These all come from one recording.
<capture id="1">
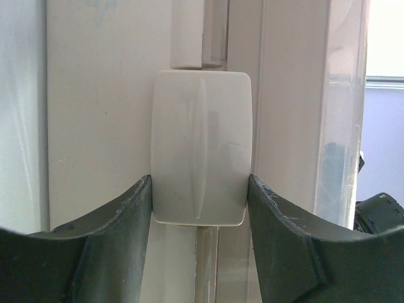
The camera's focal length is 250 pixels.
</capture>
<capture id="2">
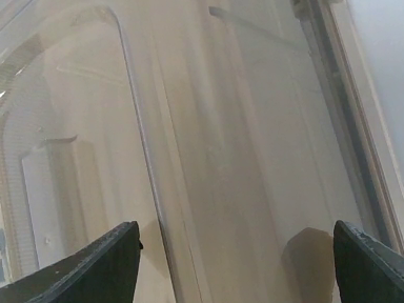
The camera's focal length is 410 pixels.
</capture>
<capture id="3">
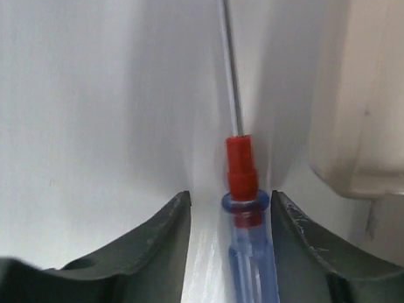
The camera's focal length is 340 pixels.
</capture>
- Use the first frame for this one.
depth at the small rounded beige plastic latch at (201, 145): 13.5cm
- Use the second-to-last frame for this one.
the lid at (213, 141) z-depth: 14.3cm
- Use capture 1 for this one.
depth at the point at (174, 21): 14.6cm
